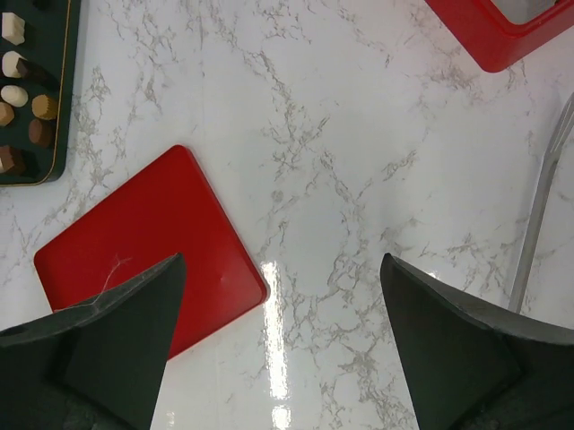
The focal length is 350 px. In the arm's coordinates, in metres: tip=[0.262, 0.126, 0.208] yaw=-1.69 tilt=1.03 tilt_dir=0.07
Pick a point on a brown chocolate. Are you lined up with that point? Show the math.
Brown chocolate: at (40, 130)
Spot straight below the gripper: (344, 264)
Gap right in the image ≈ -0.377 m
Gap up in the image ≈ 0.170 m
Image right, in the arm's axes = (cos(yaw), sin(yaw)) = (cos(-1.69), sin(-1.69)) = (-0.119, -0.993)
Image up, in the arm's axes = (-sin(yaw), cos(yaw)) = (0.993, -0.119)
Move = gap right · image right + gap up · image up = -0.377 · (-0.119, -0.993) + 0.170 · (0.993, -0.119) = (0.214, 0.354) m
Goal = tip + move = (0.262, 0.126) + (0.214, 0.354) = (0.476, 0.480) m
Length of the move = √(0.214² + 0.354²) = 0.414 m
Lined up (within 0.02 m)? 0.414 ≥ 0.02, so no
